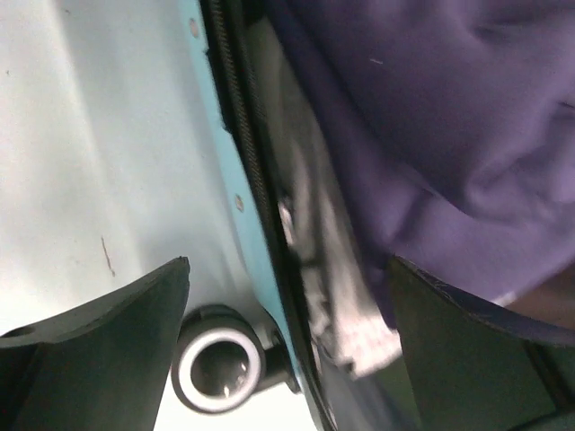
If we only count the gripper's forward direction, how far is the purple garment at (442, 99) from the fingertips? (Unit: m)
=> 0.028 meters
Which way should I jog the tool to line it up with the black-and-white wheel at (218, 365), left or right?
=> Left
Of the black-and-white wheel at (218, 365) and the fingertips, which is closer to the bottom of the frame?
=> The black-and-white wheel at (218, 365)
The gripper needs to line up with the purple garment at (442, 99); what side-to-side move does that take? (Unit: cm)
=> 5.5 centimeters right
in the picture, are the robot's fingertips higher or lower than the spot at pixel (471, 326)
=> Higher
